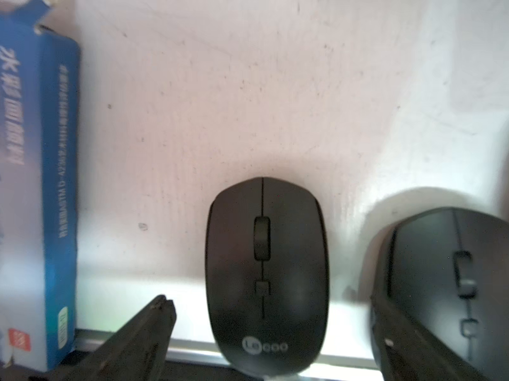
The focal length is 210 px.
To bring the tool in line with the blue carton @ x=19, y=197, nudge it left.
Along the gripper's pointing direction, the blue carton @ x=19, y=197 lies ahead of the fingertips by 0.030 metres.
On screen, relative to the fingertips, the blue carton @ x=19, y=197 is higher.
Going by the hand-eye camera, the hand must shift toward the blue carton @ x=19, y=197 up.
